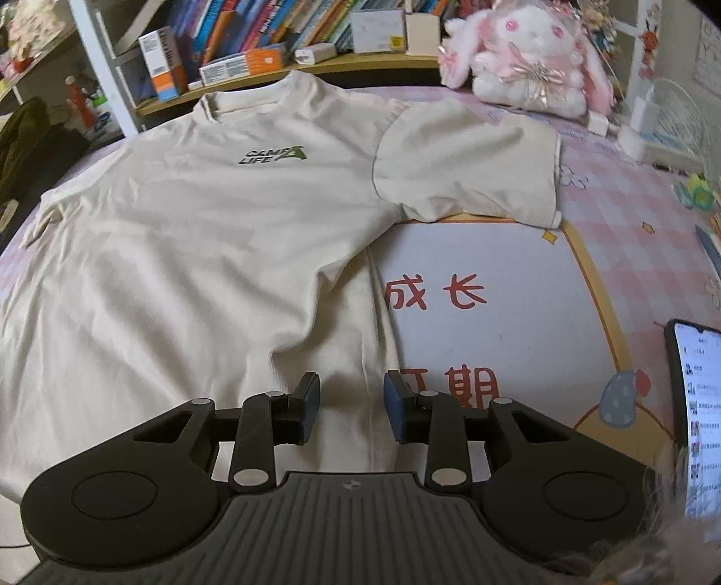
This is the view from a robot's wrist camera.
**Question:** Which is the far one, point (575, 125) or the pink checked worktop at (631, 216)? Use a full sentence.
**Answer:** Of the two, point (575, 125) and the pink checked worktop at (631, 216), the farther is point (575, 125).

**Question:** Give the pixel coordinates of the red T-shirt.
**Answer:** I can't spot any red T-shirt.

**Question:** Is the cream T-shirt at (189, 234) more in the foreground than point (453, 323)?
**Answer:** no

